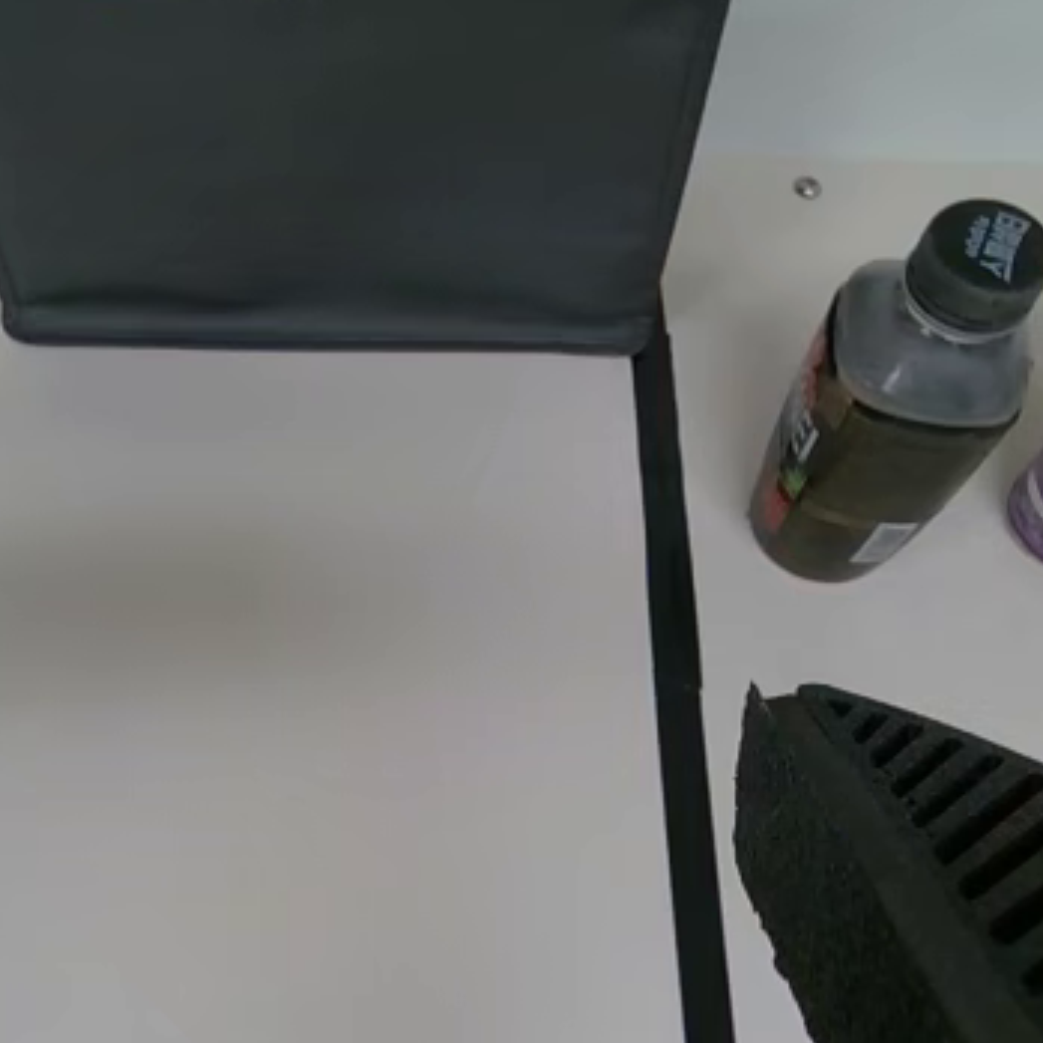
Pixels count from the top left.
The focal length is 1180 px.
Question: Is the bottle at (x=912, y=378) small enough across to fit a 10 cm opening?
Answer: yes

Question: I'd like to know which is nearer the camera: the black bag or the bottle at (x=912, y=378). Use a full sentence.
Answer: Out of the black bag and the bottle at (x=912, y=378), closest to the camera is the bottle.

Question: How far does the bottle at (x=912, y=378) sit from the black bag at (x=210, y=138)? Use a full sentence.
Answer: Going straight from the black bag at (x=210, y=138) to the bottle at (x=912, y=378) covers 27.1 cm.

